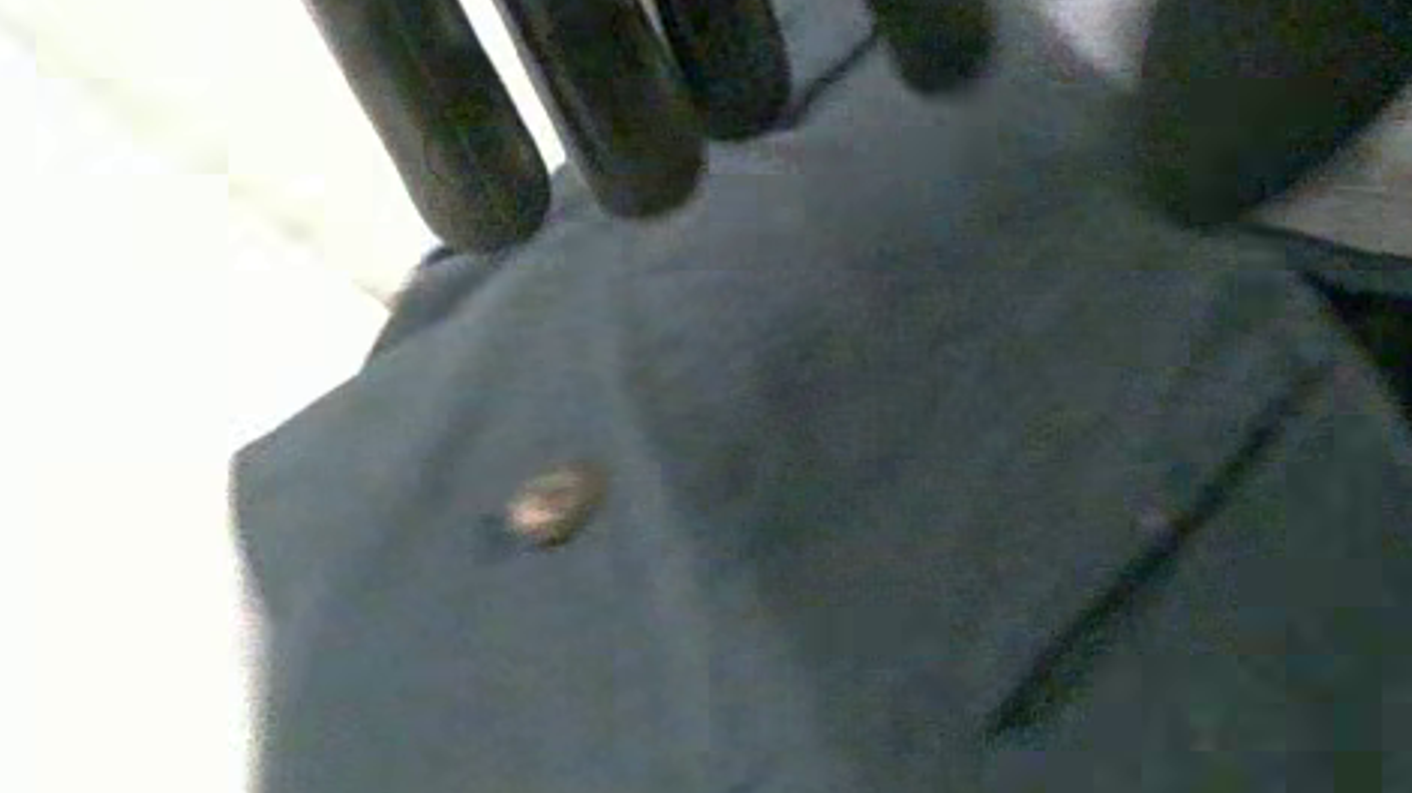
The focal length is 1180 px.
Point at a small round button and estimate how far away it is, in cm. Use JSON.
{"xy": [554, 503], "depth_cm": 19.8}
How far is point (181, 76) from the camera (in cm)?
47.6
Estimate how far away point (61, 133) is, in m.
0.432
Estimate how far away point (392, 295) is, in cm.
51.8
